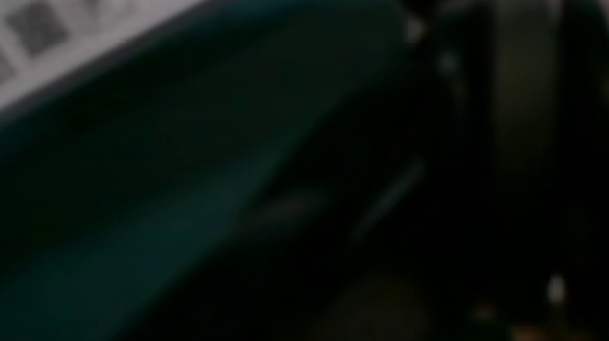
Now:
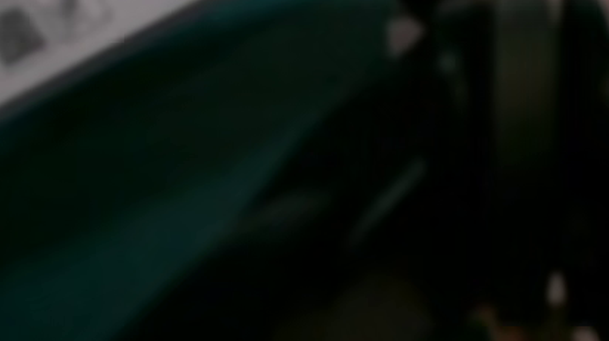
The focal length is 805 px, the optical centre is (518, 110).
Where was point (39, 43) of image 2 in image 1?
[63, 35]
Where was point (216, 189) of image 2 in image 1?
[237, 182]
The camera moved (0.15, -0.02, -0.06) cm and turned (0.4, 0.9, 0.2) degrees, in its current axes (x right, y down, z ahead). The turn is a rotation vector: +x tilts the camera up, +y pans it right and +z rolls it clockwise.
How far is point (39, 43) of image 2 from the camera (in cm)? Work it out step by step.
Same point in image 1: (63, 35)
Lens distortion: small
Corrected for the turn = (63, 35) rotated by (-0.4, -0.9, -0.2) degrees = (46, 42)
Disparity in x = 46 - 39 = 7 px, too small to triangulate
Estimated depth ≈ 12.7 cm
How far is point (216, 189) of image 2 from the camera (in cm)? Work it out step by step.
Same point in image 1: (237, 182)
Lens distortion: small
Corrected for the turn = (237, 182) rotated by (-0.4, -0.9, -0.2) degrees = (223, 189)
Disparity in x = 223 - 216 = 7 px, too small to triangulate
Estimated depth ≈ 15.4 cm
